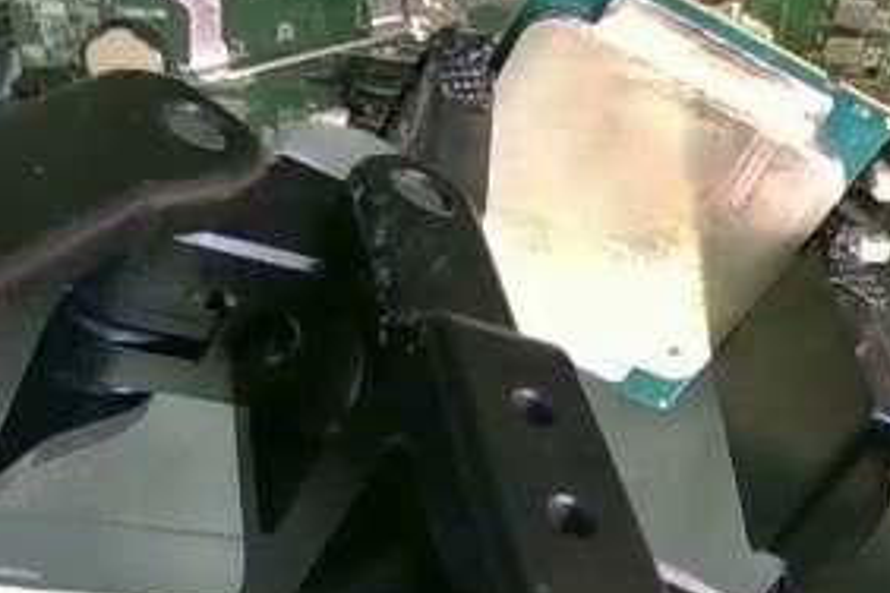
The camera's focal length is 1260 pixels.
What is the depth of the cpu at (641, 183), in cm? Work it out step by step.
Actual span: about 4.1 cm
Endpoints: (489, 96), (785, 266)
Span in pixels = sqrt((785 - 489)^2 + (266 - 96)^2) = 341 px
Distance from the camera = focal length * actual span / span in pixels = 1260 * 4.1 / 341 = 15.1 cm
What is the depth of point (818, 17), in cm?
31.5
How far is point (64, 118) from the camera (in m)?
0.096
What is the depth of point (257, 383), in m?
0.106
